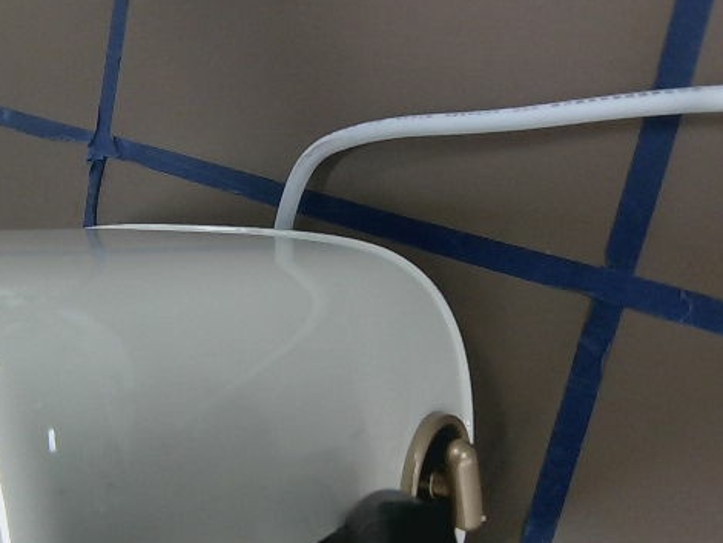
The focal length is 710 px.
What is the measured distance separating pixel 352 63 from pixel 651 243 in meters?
0.12

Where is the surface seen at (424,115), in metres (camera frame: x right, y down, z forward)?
(0.022, -0.053, 0.244)

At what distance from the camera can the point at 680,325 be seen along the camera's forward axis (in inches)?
8.12

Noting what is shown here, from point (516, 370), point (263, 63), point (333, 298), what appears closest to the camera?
point (333, 298)

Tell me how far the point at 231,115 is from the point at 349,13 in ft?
0.22

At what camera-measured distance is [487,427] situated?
24.0cm

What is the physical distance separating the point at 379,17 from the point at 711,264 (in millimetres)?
139

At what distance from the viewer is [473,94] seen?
9.34 inches

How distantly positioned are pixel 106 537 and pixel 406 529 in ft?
0.19

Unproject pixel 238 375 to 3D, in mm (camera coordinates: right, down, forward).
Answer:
(-26, 22, 150)

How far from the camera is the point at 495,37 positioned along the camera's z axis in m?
0.23

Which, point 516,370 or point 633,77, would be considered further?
point 516,370

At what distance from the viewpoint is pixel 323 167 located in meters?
0.27

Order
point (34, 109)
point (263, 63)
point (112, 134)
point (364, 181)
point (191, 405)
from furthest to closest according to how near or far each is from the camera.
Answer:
1. point (34, 109)
2. point (112, 134)
3. point (263, 63)
4. point (364, 181)
5. point (191, 405)

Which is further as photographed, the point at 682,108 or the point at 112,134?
the point at 112,134

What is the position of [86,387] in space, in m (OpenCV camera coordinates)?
(-0.049, 0.021, 0.127)

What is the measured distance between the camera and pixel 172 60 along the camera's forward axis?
310 millimetres

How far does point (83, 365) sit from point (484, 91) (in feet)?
0.52

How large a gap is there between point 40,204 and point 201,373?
26.3 cm

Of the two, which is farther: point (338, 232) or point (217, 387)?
point (338, 232)

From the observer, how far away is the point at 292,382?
16.0cm

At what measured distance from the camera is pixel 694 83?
20.1 cm

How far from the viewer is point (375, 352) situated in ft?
0.61
